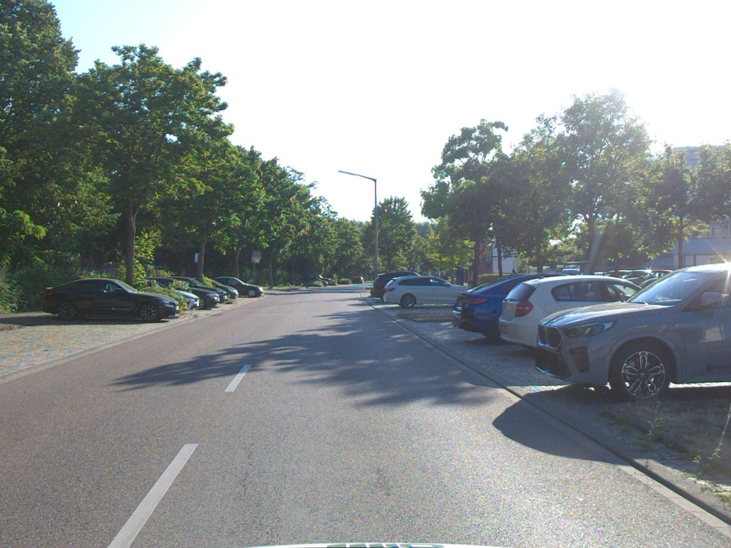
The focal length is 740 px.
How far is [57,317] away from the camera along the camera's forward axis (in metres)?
27.5

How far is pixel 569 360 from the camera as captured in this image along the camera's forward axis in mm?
8908

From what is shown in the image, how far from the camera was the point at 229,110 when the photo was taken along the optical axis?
31.5 meters

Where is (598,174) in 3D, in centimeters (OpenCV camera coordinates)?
(970, -398, 3103)

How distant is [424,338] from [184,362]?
6870mm

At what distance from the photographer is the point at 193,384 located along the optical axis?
10482 millimetres

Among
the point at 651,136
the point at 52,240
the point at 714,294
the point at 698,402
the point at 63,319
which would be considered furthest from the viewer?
the point at 52,240

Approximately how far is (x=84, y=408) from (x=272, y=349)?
6.83 meters

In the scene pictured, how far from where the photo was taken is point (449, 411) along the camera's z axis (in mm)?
8470

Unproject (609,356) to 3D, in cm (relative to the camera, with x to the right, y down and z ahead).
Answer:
(285, 92, 869)

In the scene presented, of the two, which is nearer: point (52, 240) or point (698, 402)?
point (698, 402)

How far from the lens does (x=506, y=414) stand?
8459mm

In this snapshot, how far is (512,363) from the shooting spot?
1289 centimetres

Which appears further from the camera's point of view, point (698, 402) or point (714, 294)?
point (714, 294)

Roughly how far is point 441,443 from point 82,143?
24448mm

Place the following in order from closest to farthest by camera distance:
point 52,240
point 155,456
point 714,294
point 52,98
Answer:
point 155,456, point 714,294, point 52,98, point 52,240

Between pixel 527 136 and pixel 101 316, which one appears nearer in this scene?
pixel 101 316

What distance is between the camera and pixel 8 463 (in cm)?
615

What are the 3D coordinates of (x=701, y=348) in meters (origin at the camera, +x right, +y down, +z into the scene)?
(3.93, 0.83, 8.74)

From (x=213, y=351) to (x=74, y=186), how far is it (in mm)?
21455

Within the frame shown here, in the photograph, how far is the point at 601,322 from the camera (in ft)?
28.9

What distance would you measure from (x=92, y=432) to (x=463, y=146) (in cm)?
2057

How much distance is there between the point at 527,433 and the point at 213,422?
3.19 m
